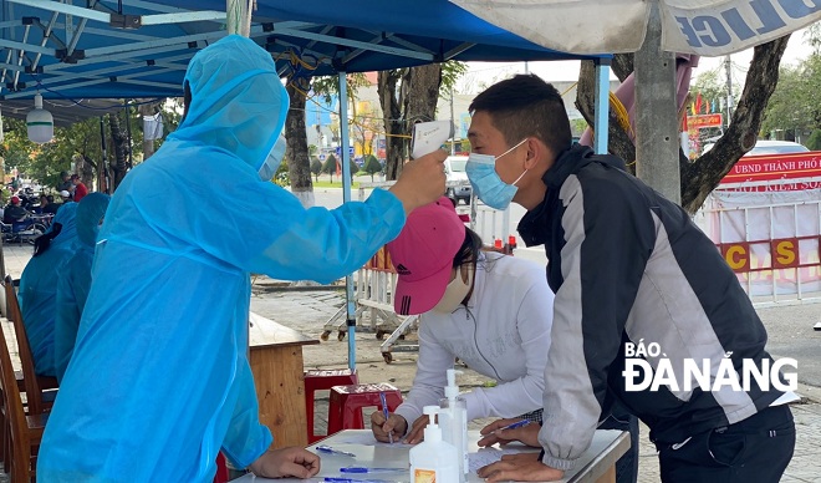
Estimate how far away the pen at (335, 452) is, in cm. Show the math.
Opposite edges: (315, 447), (355, 456)
Actual span across the line of sight: about 12.0 cm
Apparent span = sqrt((355 - 315)^2 + (456 - 447)^2) = 41 px
Focal length: about 970 px
Distance = focal length * actual span / apparent span = 970 * 12.0 / 41 = 283.9 cm
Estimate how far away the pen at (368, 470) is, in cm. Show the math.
Opposite edges: (339, 469), (405, 470)
Actual span across the line of sight: about 17.6 cm
Apparent span = sqrt((405 - 339)^2 + (470 - 469)^2) = 66 px
Distance = focal length * actual span / apparent span = 970 * 17.6 / 66 = 258.7 cm
